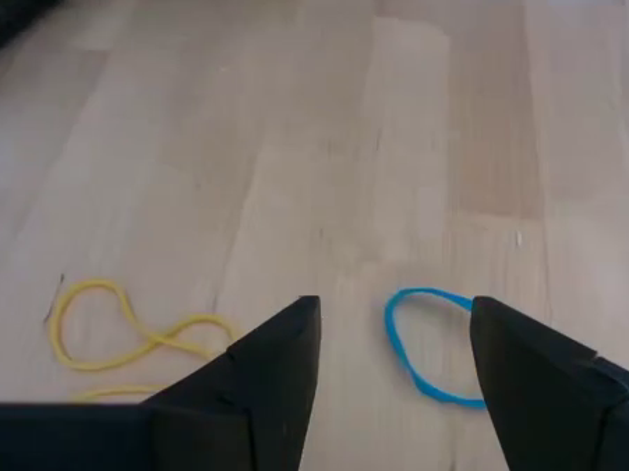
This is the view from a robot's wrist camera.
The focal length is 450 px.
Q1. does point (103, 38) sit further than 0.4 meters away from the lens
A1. No

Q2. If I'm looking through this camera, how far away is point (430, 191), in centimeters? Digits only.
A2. 21.5

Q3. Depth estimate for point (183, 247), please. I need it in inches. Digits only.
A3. 8.0

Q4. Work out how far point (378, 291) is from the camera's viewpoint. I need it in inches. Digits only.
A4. 7.6

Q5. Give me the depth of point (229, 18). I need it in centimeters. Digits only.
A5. 27.1

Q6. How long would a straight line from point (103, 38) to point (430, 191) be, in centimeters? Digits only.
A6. 20.1

